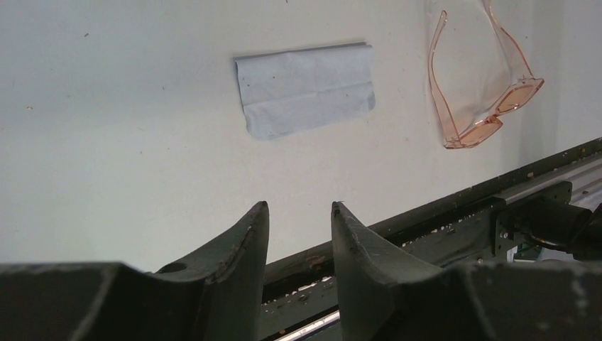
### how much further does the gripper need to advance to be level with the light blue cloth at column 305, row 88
around 15.7 centimeters

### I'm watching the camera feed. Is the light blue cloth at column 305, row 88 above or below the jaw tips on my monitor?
above

